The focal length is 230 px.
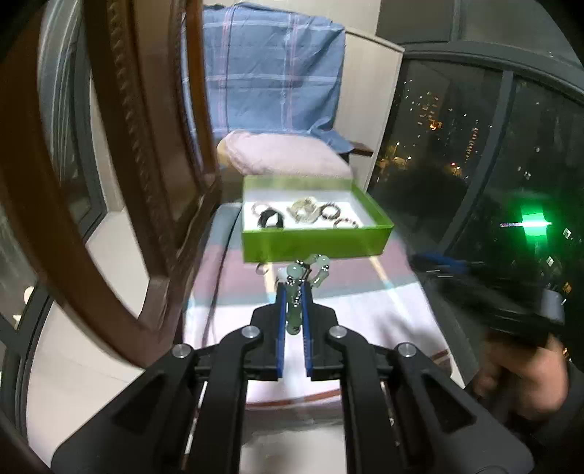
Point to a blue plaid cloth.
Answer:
[274, 80]

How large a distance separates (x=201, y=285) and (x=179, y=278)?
0.184 feet

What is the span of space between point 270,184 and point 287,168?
7.6 cm

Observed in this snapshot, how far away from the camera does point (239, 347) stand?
0.067 meters

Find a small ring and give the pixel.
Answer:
[262, 269]

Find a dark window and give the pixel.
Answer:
(475, 164)

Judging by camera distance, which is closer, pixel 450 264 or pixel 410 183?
pixel 450 264

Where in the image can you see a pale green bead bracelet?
[318,264]

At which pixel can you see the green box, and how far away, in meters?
[318, 243], 0.379 meters

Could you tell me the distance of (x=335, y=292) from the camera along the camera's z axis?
35.2cm

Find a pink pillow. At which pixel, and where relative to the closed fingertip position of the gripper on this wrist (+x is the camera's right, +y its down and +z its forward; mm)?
(285, 157), offset (-18, -241, 470)

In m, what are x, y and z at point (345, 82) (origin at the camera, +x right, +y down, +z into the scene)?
(0.296, -0.821, 1.008)

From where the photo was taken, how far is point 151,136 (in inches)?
7.19

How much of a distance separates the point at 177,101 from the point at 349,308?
0.396 meters

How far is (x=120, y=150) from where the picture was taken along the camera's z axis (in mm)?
144

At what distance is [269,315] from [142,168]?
179 millimetres

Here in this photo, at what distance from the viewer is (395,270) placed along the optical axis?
0.404 metres

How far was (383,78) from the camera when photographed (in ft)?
3.282

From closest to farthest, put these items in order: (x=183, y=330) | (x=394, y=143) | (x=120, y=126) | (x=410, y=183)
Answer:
1. (x=120, y=126)
2. (x=183, y=330)
3. (x=410, y=183)
4. (x=394, y=143)

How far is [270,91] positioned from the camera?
969 mm

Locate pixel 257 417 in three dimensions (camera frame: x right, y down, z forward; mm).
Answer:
(-44, 240, 212)

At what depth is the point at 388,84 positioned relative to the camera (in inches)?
40.26

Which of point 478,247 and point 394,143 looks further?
point 394,143
